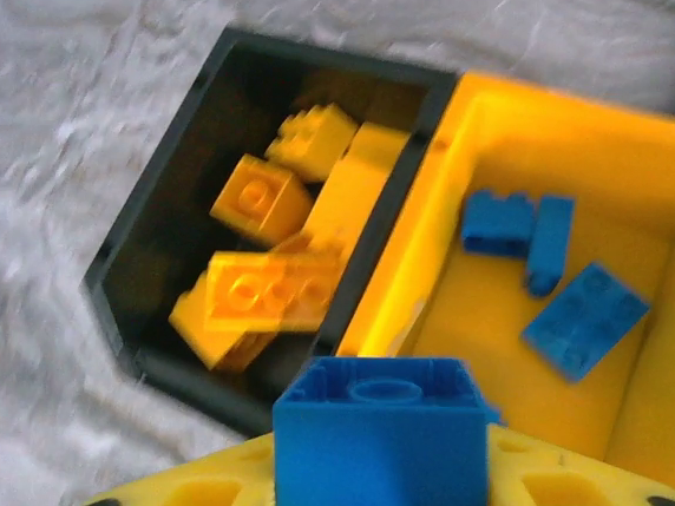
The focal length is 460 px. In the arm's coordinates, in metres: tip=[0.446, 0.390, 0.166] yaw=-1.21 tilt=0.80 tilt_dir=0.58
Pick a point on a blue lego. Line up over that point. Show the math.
Blue lego: at (381, 487)
Going straight down, the gripper lands at: (383, 449)
Gap right in the image ~ 0.006 m
Gap up in the image ~ -0.004 m
Image right, in the arm's axes = (cos(yaw), sin(yaw)) = (cos(-1.21), sin(-1.21)) = (0.353, -0.936)
Image up, in the arm's axes = (-sin(yaw), cos(yaw)) = (0.936, 0.353)
Move = gap right * image right + gap up * image up = 0.006 * (0.353, -0.936) + (-0.004) * (0.936, 0.353) = (-0.002, -0.007) m
Goal = tip + move = (0.446, 0.390) + (-0.002, -0.007) = (0.444, 0.383) m
Distance to move = sqrt((-0.002)**2 + (-0.007)**2) = 0.007 m
Lined up to begin with (within 0.02 m)? 0.007 < 0.02, so yes
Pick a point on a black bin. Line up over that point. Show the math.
Black bin: at (130, 247)
Going straight down, the gripper lands at: (383, 449)
Gap right in the image ~ -0.128 m
Gap up in the image ~ 0.085 m
Image right, in the arm's axes = (cos(yaw), sin(yaw)) = (cos(-1.21), sin(-1.21)) = (0.353, -0.936)
Image up, in the arm's axes = (-sin(yaw), cos(yaw)) = (0.936, 0.353)
Move = gap right * image right + gap up * image up = -0.128 * (0.353, -0.936) + 0.085 * (0.936, 0.353) = (0.034, 0.150) m
Goal = tip + move = (0.446, 0.390) + (0.034, 0.150) = (0.480, 0.540) m
Distance to move = sqrt(0.034**2 + 0.150**2) = 0.154 m
Lined up to begin with (within 0.02 m)? 0.154 >= 0.02, so no
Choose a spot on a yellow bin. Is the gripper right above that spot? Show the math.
Yellow bin: at (660, 170)
Going straight down, the gripper lands at: (383, 449)
Gap right in the image ~ 0.095 m
Gap up in the image ~ 0.098 m
Image right, in the arm's axes = (cos(yaw), sin(yaw)) = (cos(-1.21), sin(-1.21)) = (0.353, -0.936)
Image up, in the arm's axes = (-sin(yaw), cos(yaw)) = (0.936, 0.353)
Move = gap right * image right + gap up * image up = 0.095 * (0.353, -0.936) + 0.098 * (0.936, 0.353) = (0.125, -0.054) m
Goal = tip + move = (0.446, 0.390) + (0.125, -0.054) = (0.571, 0.336) m
Distance to move = sqrt(0.125**2 + (-0.054)**2) = 0.136 m
Lined up (within 0.02 m)? 0.136 >= 0.02, so no
